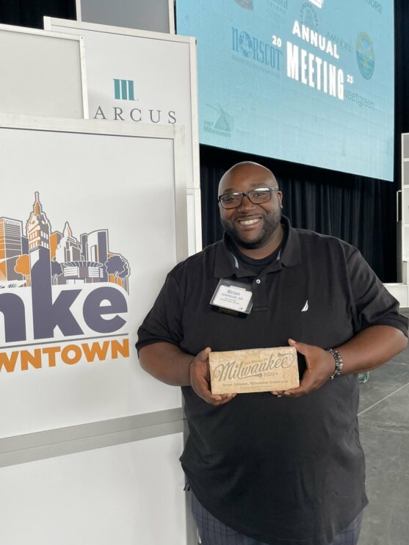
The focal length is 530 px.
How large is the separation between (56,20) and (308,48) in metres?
4.68

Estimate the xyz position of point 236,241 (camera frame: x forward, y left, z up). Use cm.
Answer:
(114, -7, 7)

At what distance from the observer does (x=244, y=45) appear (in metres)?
5.13

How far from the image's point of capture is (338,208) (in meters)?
8.93

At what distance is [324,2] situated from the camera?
6371mm

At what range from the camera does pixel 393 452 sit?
9.62 feet

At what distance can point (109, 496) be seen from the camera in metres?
1.09

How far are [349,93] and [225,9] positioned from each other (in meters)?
2.96

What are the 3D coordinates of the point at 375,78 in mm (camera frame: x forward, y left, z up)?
(7799, -2445, 2766)

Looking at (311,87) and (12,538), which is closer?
(12,538)

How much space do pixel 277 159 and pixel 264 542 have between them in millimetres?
5154

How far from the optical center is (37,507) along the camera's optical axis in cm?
102

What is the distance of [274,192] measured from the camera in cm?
111

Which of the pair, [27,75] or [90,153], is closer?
[90,153]

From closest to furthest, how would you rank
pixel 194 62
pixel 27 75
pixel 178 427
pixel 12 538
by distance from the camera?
pixel 12 538 → pixel 178 427 → pixel 27 75 → pixel 194 62

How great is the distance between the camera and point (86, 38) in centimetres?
212

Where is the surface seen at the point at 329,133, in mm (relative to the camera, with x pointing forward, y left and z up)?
(6763, -1557, 1737)

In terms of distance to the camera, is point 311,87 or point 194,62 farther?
point 311,87

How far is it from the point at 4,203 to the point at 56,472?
1.77 feet

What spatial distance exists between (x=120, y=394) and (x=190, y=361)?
19 cm

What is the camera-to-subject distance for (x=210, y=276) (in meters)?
1.11

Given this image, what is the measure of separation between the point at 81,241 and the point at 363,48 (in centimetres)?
735

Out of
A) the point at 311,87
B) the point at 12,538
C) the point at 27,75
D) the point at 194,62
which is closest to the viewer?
the point at 12,538
